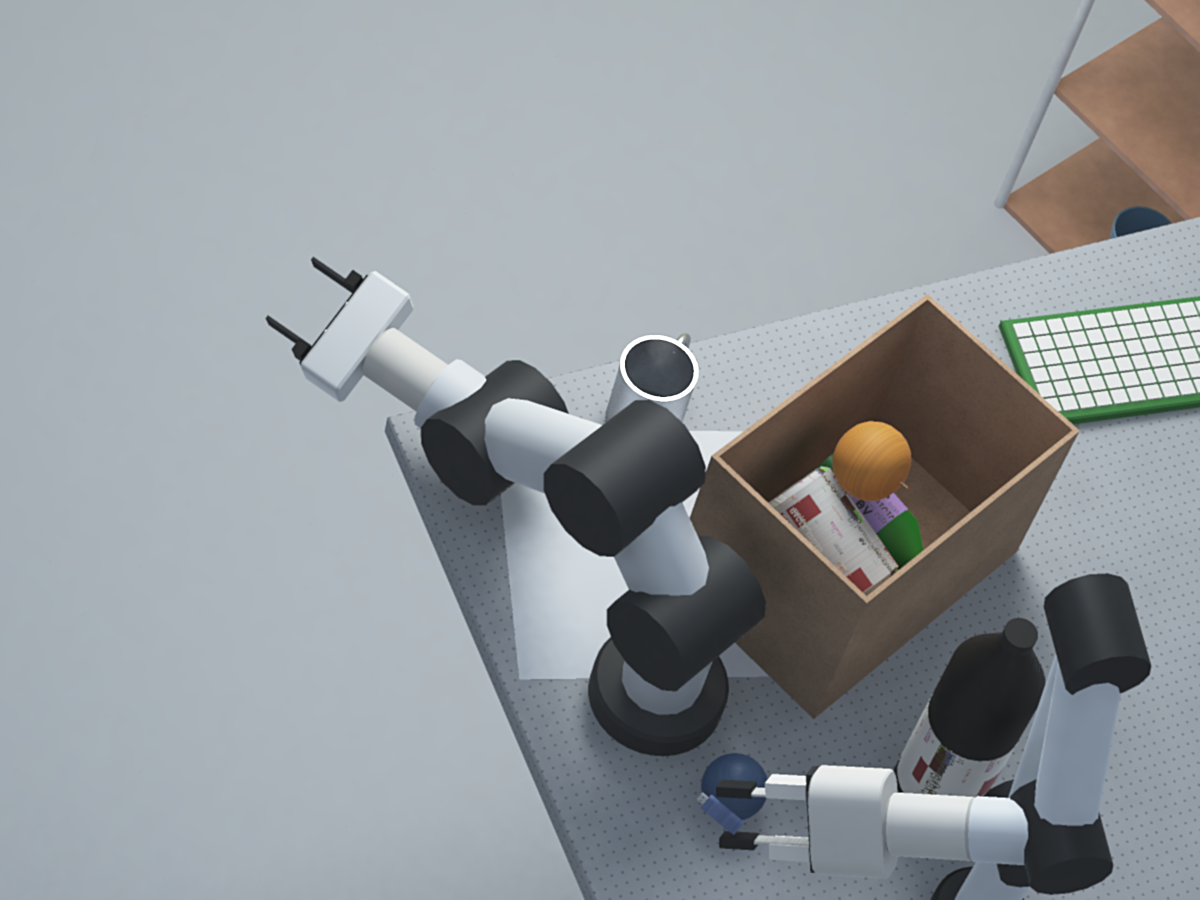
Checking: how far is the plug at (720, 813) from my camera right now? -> Approx. 2.69m.
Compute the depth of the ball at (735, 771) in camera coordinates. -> Approx. 2.96m.
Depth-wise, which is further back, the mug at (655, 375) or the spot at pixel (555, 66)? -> The spot at pixel (555, 66).
